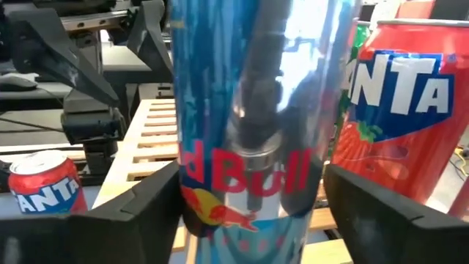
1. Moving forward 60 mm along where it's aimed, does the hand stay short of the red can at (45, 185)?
yes
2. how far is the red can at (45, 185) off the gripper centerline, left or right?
233 mm left
